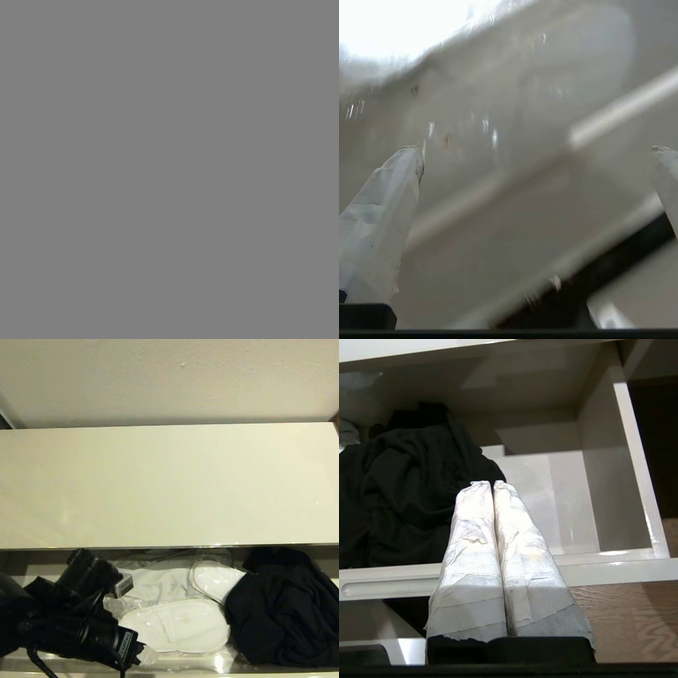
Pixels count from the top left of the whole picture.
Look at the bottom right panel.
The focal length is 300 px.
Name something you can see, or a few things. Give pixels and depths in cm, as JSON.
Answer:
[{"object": "black garment", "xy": [388, 499], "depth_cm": 33.5}, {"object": "slim handle notch", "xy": [384, 587], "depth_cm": 25.5}]

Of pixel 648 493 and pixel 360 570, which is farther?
pixel 648 493

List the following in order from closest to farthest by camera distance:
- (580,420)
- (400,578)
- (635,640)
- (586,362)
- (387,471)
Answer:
(400,578) < (387,471) < (586,362) < (580,420) < (635,640)

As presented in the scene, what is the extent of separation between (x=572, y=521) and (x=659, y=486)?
0.570 metres

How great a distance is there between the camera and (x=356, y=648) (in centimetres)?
53.9

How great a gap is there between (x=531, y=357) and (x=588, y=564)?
265 millimetres

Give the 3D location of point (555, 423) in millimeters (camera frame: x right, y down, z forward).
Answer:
(80, -147, 540)

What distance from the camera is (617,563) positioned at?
0.909 feet

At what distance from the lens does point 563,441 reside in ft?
1.744

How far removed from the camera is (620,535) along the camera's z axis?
40.9 centimetres

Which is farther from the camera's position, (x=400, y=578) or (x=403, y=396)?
(x=403, y=396)

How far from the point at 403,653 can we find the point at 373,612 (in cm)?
9.9

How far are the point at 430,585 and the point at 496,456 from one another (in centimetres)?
30.7

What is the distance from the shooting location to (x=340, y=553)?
0.361 meters

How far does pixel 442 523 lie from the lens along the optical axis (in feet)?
1.149

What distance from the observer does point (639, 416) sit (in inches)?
39.46

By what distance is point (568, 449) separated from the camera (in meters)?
0.528

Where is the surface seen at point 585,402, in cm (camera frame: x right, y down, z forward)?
(11.7, -16.4, 48.6)
